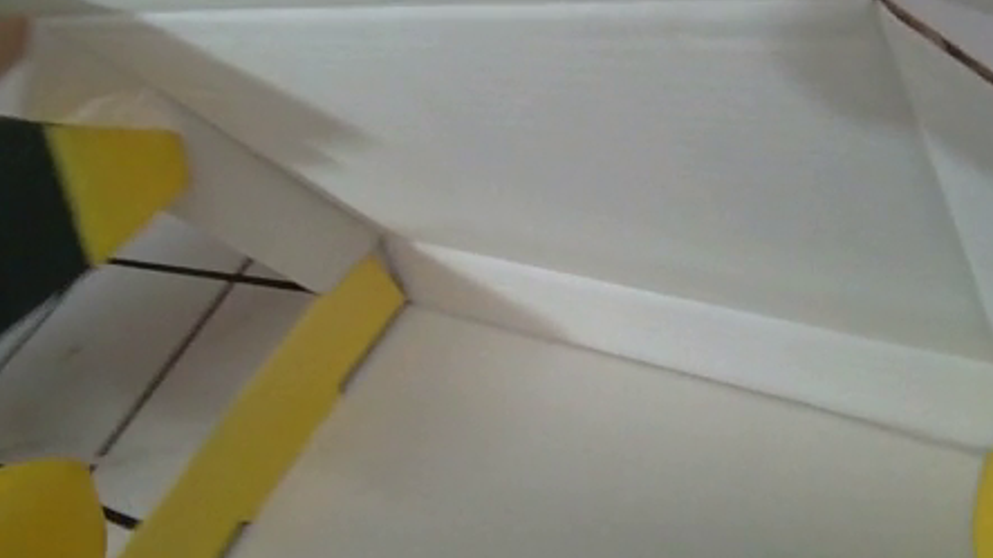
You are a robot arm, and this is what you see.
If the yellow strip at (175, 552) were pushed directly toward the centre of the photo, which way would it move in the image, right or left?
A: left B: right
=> B
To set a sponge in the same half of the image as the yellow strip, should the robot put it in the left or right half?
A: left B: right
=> A
